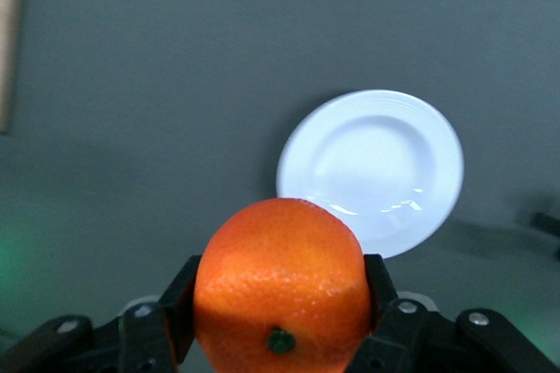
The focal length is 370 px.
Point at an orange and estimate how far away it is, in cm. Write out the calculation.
Location: (282, 291)
Endpoints: (196, 285), (367, 285)
Apparent span = 367 − 196 = 171 px
Actual span ≈ 6.0 cm
Distance from the camera = focal length × actual span / apparent span = 370 × 6.0 / 171 = 13.0 cm
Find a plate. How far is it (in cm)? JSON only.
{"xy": [375, 156], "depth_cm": 46.2}
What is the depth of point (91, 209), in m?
0.448
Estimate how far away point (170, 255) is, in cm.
47.9
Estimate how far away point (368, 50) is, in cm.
42.9
